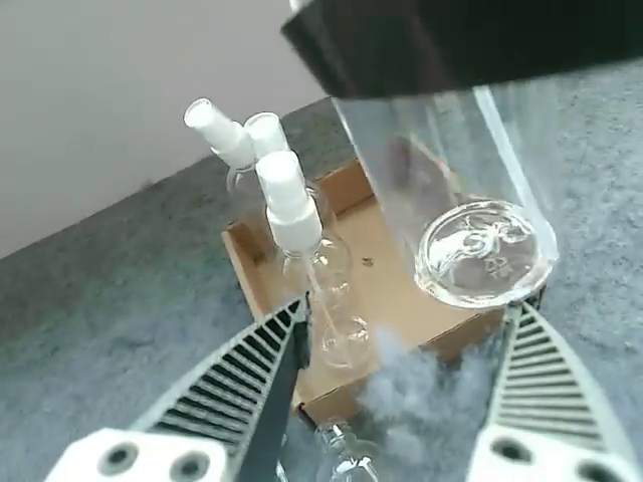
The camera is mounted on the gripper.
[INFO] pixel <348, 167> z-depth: 42 centimeters.
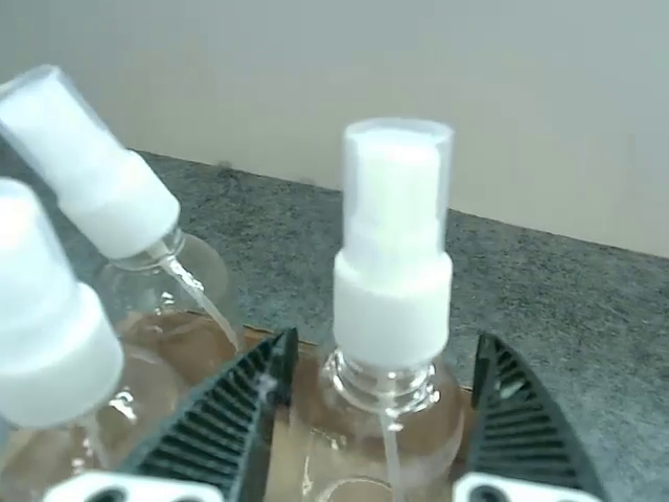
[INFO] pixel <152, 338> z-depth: 13 centimeters.
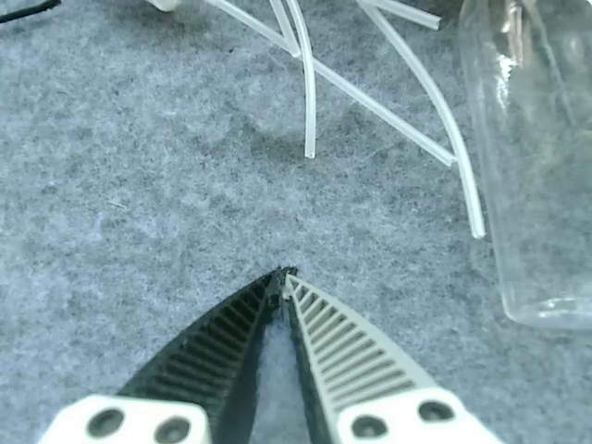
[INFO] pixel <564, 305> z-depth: 12 centimeters.
